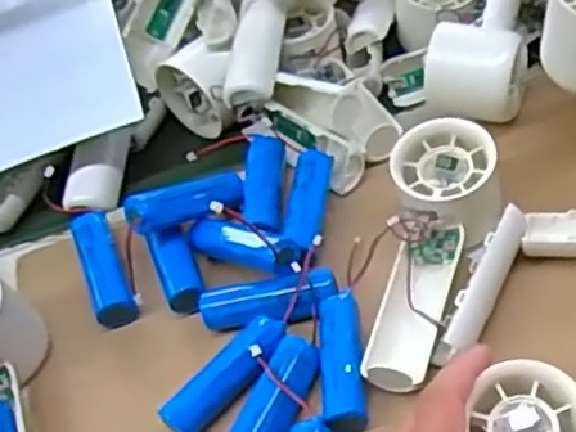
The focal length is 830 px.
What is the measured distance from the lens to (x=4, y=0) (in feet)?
2.22

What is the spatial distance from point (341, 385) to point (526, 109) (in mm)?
233

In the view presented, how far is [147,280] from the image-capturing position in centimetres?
49.3

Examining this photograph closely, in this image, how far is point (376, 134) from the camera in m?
0.52

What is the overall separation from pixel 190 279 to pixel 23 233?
157 mm

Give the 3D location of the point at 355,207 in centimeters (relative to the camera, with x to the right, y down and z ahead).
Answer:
(4.4, -0.5, 51.4)

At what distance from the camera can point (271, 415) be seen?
40.1 cm

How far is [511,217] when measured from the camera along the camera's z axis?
437 millimetres

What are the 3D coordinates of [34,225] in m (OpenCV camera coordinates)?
(-0.158, 0.009, 0.585)

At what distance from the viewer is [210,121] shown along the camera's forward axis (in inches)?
23.75

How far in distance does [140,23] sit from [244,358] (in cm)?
28.2

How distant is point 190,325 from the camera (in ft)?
1.58

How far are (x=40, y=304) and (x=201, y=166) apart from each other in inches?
5.06

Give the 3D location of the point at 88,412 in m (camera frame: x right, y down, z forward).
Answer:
(-0.100, 0.103, 0.453)

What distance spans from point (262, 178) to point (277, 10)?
121 millimetres

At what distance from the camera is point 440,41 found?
506 mm

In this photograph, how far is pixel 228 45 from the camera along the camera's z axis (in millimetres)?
567
